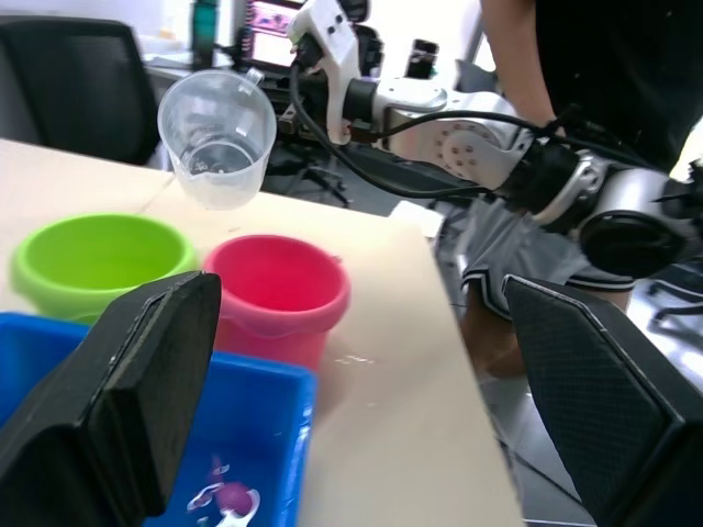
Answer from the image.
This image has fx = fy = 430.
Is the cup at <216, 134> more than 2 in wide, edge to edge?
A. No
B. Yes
B
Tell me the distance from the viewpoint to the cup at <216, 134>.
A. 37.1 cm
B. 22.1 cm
A
